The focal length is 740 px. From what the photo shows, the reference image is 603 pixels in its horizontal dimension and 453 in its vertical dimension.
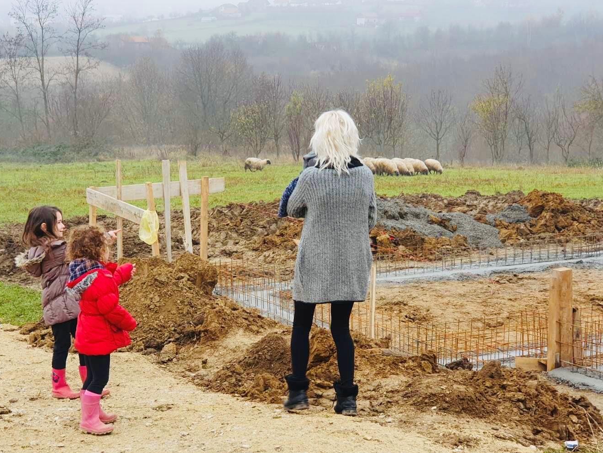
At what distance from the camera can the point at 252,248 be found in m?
13.1

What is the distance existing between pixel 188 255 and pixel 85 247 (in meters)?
3.95

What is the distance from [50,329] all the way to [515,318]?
486cm

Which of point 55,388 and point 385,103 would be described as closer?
point 55,388

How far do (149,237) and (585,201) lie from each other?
15.0m

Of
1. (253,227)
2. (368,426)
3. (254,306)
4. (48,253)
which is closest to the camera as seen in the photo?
(368,426)

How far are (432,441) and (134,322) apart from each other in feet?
6.54

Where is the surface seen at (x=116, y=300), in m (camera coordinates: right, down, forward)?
(-1.17, 0.47, 4.66)

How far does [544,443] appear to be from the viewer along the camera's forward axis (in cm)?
461

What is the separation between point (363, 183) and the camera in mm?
4673

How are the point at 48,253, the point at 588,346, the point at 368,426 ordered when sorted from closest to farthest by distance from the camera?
the point at 368,426
the point at 48,253
the point at 588,346

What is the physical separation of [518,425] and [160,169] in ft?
85.3

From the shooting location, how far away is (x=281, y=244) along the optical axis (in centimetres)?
1279

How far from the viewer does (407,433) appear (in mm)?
4441

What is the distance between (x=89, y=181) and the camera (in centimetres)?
2586

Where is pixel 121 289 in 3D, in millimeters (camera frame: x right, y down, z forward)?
(-1979, 691, 8057)

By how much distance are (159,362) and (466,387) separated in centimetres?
280

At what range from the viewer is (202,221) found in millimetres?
9539

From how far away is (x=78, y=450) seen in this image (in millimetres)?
4333

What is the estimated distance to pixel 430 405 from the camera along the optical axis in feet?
16.1

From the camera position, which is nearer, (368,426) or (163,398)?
(368,426)

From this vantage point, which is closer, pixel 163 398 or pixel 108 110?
pixel 163 398

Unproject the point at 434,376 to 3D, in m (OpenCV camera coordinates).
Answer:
(0.95, 1.07, 5.30)
